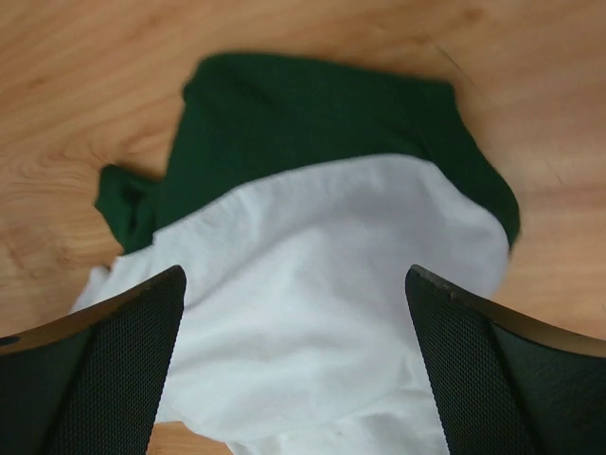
- the point at (381,292) depth (from camera): 224 mm
- the point at (256,359) camera depth: 290 mm
- viewer distance to the point at (381,330): 225 mm
- the point at (232,236) ↔ the point at (381,292) distance: 128 mm
